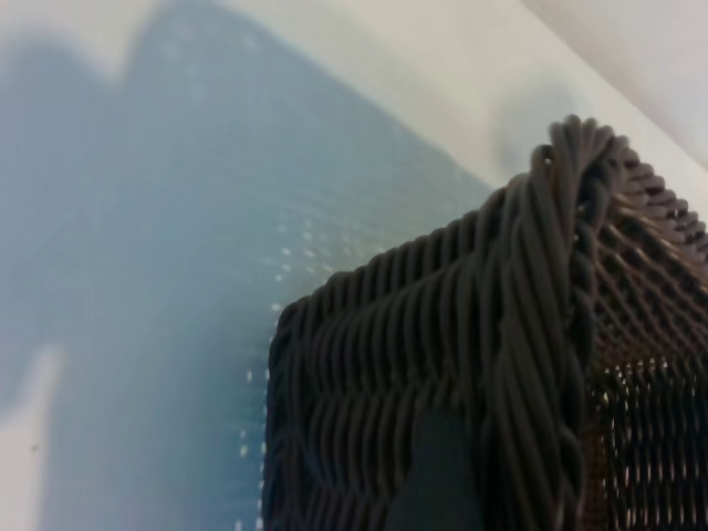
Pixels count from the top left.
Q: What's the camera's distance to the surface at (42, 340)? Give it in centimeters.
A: 11.7 centimeters
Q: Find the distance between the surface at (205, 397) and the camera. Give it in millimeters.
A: 142 millimeters
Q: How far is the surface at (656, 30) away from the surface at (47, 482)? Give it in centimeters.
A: 31.7 centimeters
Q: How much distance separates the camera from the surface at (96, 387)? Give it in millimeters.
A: 124 millimeters
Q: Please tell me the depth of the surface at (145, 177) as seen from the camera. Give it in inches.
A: 5.4 inches
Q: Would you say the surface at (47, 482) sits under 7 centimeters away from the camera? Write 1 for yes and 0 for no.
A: 0
